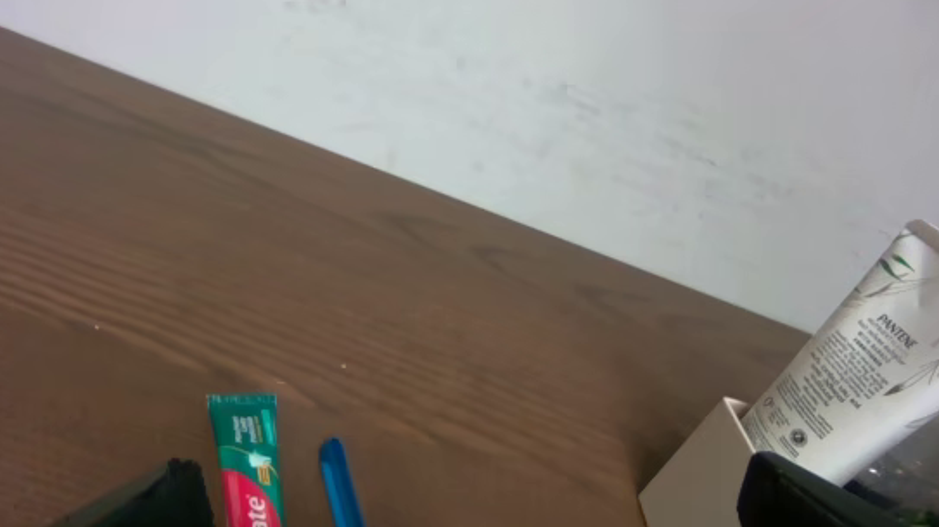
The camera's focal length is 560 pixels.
- To slide the green packet at pixel [242, 413] away from the white tube, which way do I push it, right or left, from the camera's view?
= left
- To drag the white tube away from the green packet at pixel [242, 413], should I pull it leftward in the picture?
= no
